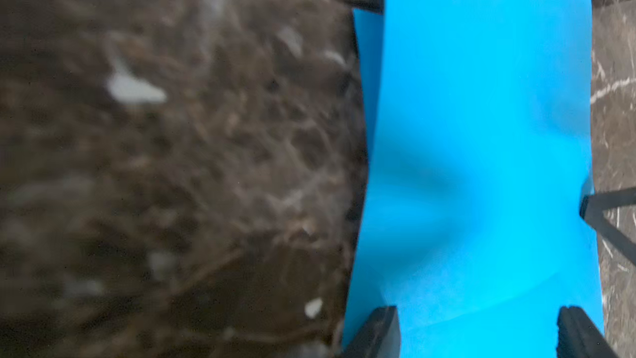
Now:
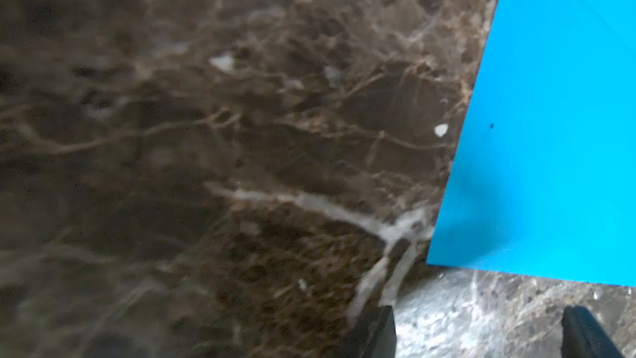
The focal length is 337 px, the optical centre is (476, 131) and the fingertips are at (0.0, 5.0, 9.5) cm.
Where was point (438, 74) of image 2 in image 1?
[316, 239]
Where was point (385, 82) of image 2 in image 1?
[244, 260]
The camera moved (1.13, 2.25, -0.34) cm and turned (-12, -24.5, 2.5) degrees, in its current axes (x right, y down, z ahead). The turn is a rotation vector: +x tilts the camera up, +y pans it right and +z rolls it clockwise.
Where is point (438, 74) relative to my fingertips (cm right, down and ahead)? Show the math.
In image 1: (316, 239)
Lens distortion: small, but non-square pixels can throw off triangulation
Depth by eye ≈ 10.0 cm
Right of the camera = (x − centre x) × depth ÷ focal length = (438 − 476) × 10.0 ÷ 337 = -1.1 cm
Down from the camera = (y − centre y) × depth ÷ focal length = (74 − 131) × 10.0 ÷ 337 = -1.7 cm
Offset = (right, down, depth) − fingertips = (-1.1, -1.7, 10.0) − (0.0, 5.0, 9.5) = (-1.1, -6.7, 0.5) cm
Between the fingers? no
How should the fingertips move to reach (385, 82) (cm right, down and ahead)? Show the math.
In image 1: (244, 260)
Lens distortion: small, but non-square pixels can throw off triangulation
Depth by eye ≈ 9.3 cm
Right of the camera = (x − centre x) × depth ÷ focal length = (385 − 476) × 9.3 ÷ 337 = -2.5 cm
Down from the camera = (y − centre y) × depth ÷ focal length = (82 − 131) × 9.3 ÷ 337 = -1.4 cm
Offset = (right, down, depth) − fingertips = (-2.5, -1.4, 9.3) − (0.0, 5.0, 9.5) = (-2.5, -6.4, -0.2) cm
Between the fingers? no
